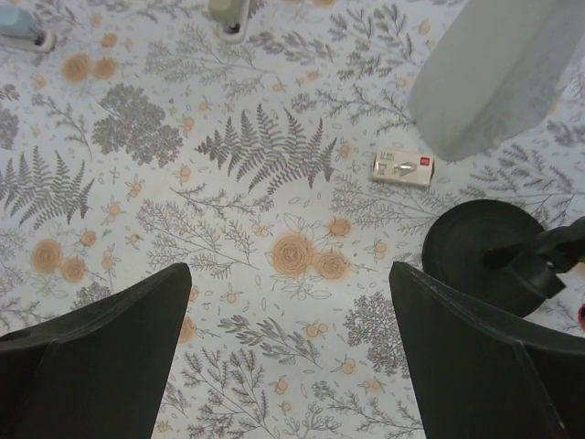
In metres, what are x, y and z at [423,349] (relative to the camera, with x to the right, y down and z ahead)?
(0.041, 0.039, 0.111)

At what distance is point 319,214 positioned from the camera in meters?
0.371

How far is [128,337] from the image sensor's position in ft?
0.307

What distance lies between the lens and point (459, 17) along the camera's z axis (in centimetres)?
28.1

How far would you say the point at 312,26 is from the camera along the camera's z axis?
407mm

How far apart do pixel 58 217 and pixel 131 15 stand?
268 mm

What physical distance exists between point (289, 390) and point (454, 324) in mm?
295

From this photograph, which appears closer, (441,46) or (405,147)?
(441,46)

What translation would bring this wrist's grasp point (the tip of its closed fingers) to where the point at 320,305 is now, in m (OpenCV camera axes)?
(0.029, 0.062, 0.207)

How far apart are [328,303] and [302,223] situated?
0.084 m

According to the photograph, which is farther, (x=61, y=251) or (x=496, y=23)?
(x=61, y=251)

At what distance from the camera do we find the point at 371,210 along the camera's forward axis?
363mm

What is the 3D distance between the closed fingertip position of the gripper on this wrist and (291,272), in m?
0.219

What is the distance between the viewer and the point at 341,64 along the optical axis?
0.394m

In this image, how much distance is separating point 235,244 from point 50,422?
31.4 cm

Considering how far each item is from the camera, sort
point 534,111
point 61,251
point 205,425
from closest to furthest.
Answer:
point 534,111 → point 205,425 → point 61,251

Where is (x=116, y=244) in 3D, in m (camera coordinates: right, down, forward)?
(-0.198, 0.024, 0.401)

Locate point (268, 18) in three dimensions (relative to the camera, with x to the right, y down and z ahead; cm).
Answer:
(-2.9, -24.0, 41.8)

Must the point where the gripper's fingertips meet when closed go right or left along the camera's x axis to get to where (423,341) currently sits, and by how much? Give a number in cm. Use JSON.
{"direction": "right", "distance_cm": 4.2}

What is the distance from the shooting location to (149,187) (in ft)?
1.333

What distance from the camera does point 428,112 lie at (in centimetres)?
33.8

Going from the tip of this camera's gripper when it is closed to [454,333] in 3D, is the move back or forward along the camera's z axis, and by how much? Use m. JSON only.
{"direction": "back", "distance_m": 0.059}

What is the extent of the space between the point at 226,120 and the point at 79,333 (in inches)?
14.14

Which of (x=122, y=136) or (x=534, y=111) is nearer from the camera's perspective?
(x=534, y=111)

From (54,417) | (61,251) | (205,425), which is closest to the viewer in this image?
(54,417)

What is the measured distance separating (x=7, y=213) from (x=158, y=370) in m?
0.442

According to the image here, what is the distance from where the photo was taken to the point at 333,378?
1.126ft
